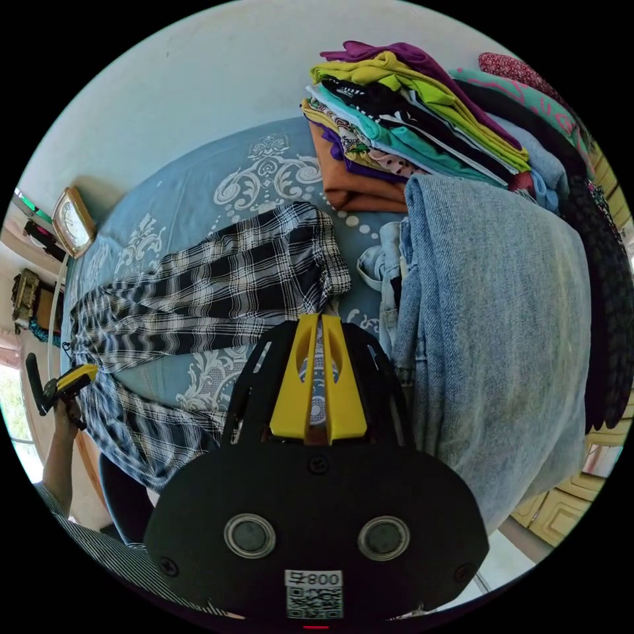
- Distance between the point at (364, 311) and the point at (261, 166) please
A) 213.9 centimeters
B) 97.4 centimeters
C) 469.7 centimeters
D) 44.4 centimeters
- D
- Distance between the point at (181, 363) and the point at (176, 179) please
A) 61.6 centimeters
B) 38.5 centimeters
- A
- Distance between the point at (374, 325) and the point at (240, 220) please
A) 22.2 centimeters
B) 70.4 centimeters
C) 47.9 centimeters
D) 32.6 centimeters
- D
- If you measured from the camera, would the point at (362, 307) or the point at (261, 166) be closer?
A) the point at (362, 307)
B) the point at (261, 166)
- A
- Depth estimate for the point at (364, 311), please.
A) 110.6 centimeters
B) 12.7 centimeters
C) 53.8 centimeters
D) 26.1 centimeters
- D
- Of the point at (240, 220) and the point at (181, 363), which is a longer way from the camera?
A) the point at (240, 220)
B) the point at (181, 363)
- A
